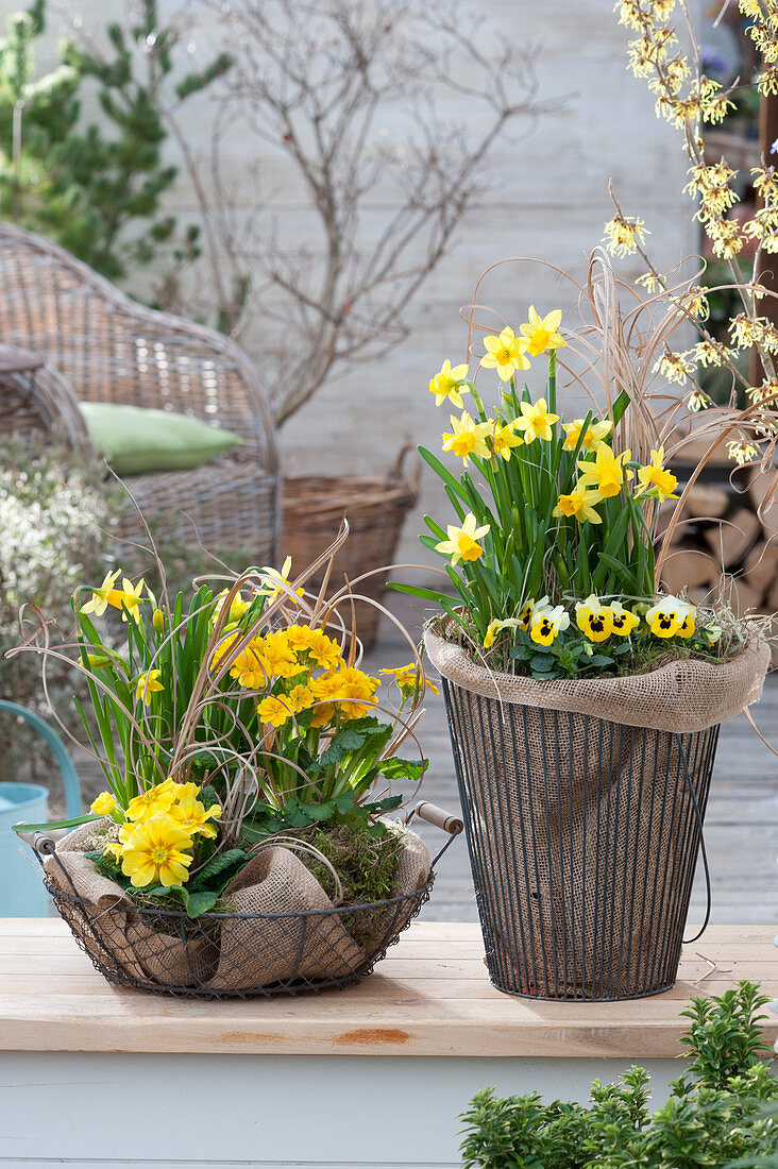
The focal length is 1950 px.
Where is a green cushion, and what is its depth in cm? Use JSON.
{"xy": [152, 439], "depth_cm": 417.6}
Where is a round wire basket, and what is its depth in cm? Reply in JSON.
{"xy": [235, 938], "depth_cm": 167.8}
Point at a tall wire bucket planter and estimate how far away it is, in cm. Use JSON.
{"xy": [580, 828], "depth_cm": 171.4}
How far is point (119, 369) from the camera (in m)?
4.832
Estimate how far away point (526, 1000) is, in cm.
174.6
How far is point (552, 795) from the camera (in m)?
1.710
